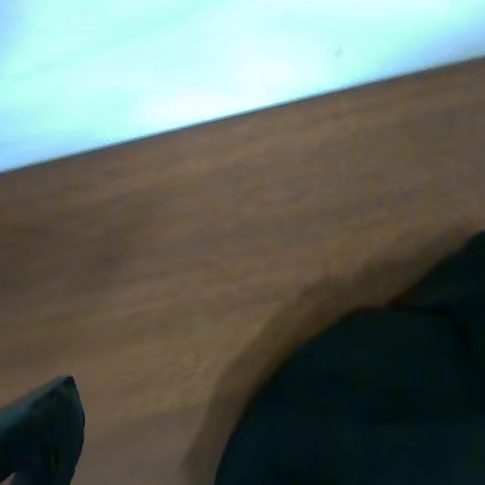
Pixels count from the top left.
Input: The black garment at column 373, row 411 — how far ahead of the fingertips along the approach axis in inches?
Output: 3.5
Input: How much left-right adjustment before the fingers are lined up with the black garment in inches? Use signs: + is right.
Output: +1.6
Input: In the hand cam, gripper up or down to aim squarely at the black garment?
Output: down
